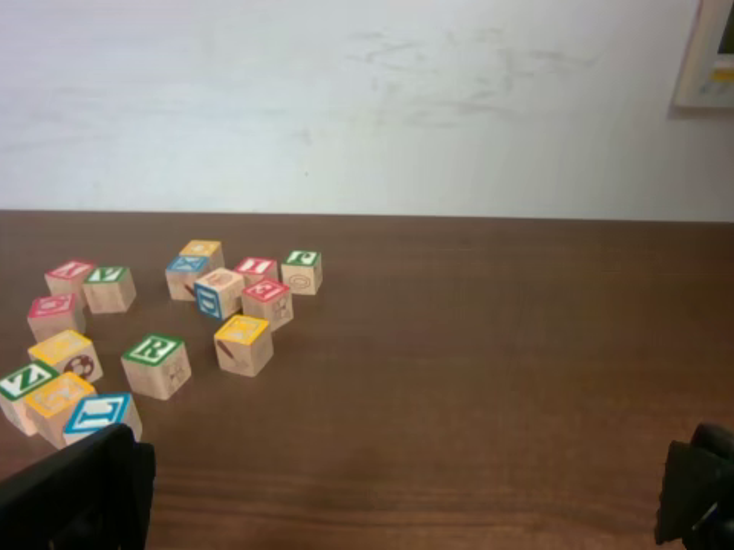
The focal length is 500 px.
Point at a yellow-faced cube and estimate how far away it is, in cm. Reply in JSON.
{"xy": [66, 352], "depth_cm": 33.8}
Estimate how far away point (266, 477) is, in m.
0.29
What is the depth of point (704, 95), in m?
0.57
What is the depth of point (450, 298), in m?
0.46
